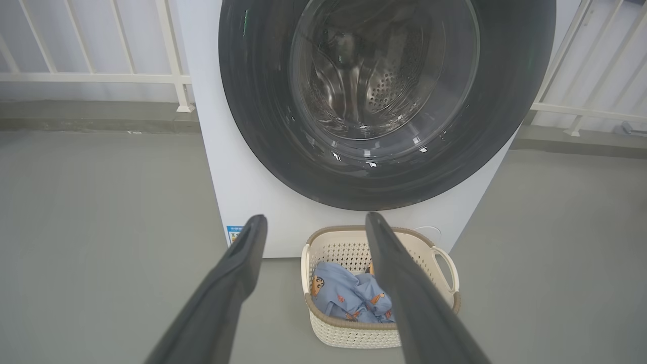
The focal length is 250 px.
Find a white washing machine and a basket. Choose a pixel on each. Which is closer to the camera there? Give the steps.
White washing machine: at (432, 71), depth ~ 42.4 cm
Basket: at (337, 244), depth ~ 56.9 cm
Compare the depths: 42.4 < 56.9
Answer: white washing machine
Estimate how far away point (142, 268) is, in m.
0.562
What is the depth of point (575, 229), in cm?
81.3
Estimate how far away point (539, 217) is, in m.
0.851
